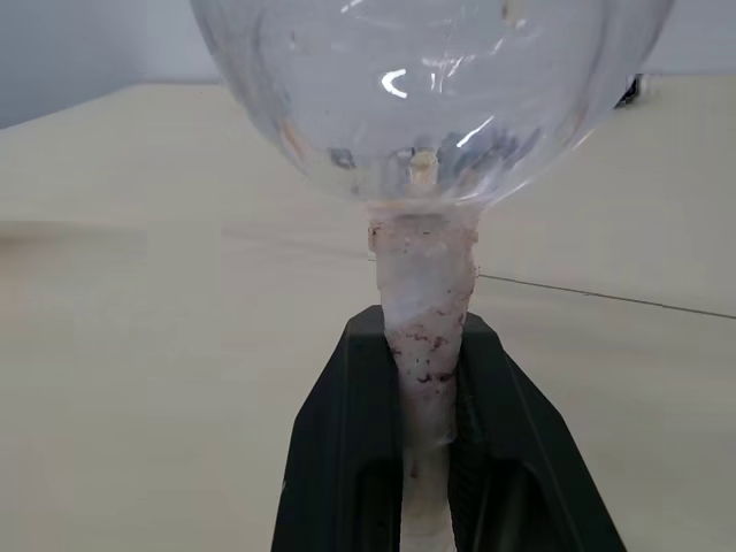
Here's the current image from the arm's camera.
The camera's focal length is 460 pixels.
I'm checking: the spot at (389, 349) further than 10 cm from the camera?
nope
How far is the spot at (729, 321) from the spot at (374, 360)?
around 17 cm
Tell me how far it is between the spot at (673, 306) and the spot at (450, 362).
around 16 cm
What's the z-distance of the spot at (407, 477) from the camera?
around 7 cm
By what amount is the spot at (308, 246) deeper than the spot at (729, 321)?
around 8 cm
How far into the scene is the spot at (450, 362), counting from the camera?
around 7 cm
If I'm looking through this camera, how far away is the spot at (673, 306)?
around 18 cm
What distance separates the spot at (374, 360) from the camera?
around 7 cm
